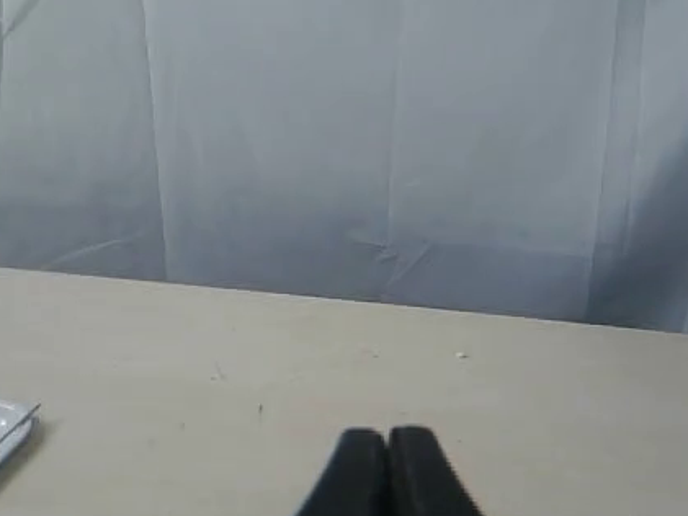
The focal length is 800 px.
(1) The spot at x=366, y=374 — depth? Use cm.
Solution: 67.0 centimeters or so.
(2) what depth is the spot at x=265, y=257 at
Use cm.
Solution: The depth is 90.1 centimeters.
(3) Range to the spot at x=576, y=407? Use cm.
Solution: Somewhere near 65.0 centimeters.
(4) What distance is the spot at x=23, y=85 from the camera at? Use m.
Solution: The depth is 0.854 meters.
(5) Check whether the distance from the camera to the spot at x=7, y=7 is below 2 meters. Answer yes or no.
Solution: yes
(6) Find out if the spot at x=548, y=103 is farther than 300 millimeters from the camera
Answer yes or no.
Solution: yes
